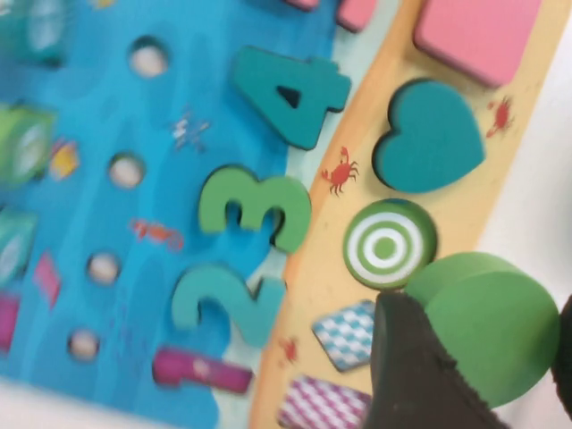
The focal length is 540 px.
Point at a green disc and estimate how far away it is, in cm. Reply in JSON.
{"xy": [390, 241], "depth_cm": 19.2}
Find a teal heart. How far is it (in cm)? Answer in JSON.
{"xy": [433, 147], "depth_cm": 17.5}
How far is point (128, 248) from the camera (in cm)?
19.0
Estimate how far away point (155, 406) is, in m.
0.212
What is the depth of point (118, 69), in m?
0.172
